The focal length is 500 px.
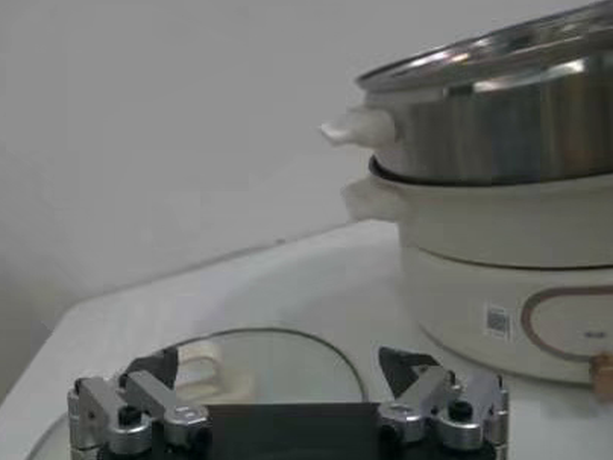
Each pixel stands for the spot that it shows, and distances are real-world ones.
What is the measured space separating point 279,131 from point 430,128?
40.4 centimetres

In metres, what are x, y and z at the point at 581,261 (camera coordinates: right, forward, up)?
(0.158, 0.305, -0.019)

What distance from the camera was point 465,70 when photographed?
29.1 centimetres

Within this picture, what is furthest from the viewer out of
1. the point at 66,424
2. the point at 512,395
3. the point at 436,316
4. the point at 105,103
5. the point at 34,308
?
the point at 34,308

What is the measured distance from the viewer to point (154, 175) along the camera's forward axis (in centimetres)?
69.2

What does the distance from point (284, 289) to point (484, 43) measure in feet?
1.098

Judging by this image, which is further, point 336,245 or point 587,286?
point 336,245

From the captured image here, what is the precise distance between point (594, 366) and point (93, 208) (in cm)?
61.9

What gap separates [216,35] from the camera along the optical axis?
2.146 ft

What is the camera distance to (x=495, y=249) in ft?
1.077

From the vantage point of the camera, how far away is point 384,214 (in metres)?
0.385

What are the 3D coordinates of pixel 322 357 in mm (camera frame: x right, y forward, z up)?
(13, 443, -113)

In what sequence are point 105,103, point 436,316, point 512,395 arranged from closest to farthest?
1. point 512,395
2. point 436,316
3. point 105,103

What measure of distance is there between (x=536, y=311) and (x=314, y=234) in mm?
447

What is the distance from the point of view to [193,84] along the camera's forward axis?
0.666 m

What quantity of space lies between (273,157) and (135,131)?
0.642ft

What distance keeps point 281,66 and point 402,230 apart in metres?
0.372

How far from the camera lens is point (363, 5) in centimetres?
67.3

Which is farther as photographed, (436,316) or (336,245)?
(336,245)

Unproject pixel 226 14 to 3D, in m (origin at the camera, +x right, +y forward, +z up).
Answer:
(-0.106, 0.649, 0.282)

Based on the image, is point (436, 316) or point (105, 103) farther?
point (105, 103)

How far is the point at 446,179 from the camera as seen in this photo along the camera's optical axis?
331 mm

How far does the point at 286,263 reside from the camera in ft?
2.199
